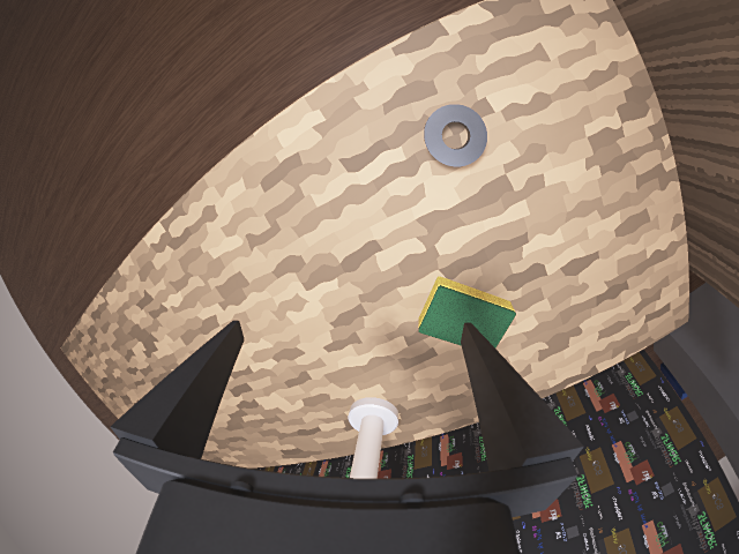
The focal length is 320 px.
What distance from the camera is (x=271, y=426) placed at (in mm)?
619

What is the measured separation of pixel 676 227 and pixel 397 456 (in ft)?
2.971

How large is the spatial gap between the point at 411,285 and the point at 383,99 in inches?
9.46

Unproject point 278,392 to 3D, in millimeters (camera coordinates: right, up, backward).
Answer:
(-170, -218, -565)

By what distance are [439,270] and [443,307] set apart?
50 millimetres

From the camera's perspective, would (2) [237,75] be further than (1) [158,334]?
Yes

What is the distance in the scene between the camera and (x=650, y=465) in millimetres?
413

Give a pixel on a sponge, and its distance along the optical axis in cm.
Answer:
(463,307), 39.8 cm

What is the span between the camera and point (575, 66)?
27.5 centimetres

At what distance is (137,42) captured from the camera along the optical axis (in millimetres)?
1016

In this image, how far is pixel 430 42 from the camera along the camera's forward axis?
296 mm

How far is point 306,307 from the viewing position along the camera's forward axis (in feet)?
1.543

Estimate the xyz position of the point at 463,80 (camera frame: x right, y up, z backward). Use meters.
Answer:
(0.107, 0.225, -0.311)

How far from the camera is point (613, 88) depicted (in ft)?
0.901

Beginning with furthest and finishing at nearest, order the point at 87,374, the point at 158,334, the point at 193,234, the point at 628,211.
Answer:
the point at 87,374
the point at 158,334
the point at 193,234
the point at 628,211

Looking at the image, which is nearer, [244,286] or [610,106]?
[610,106]

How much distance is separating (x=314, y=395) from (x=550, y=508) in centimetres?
56.7

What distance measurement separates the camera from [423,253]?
1.344 ft
